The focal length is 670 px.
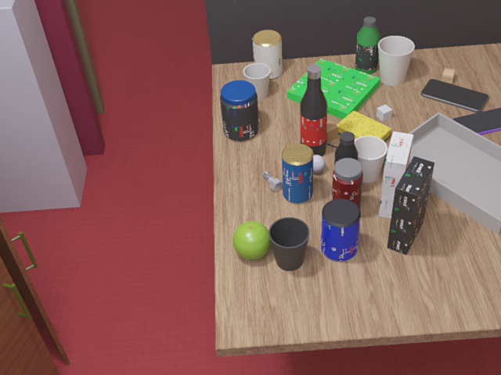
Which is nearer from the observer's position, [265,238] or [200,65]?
[265,238]

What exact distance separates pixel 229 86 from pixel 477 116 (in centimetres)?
59.6

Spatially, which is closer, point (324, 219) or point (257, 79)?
point (324, 219)

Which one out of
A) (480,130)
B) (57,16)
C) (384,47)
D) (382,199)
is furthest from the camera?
(57,16)

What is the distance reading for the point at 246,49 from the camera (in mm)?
2001

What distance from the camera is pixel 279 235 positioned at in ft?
4.341

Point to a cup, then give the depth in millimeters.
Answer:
(289,237), 1335 millimeters

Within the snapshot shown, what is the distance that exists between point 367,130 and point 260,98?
29.9 centimetres

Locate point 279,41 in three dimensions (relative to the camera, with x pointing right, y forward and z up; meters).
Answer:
(0.075, 1.704, 0.371)

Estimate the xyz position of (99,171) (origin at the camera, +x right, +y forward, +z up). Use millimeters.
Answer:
(-636, 2817, 67)

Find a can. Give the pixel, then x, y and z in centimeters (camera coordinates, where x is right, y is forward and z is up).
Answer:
[340,230], at (16.8, 125.9, -8.0)

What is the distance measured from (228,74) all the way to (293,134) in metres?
0.305

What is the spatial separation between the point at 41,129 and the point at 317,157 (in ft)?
4.167

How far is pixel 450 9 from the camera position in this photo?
76.33 inches

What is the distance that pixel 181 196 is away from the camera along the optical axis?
2.686 metres

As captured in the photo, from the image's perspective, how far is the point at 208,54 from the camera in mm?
3387

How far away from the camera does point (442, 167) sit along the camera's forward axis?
1.497 meters

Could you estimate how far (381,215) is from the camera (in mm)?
1404

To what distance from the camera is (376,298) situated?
126.4 cm
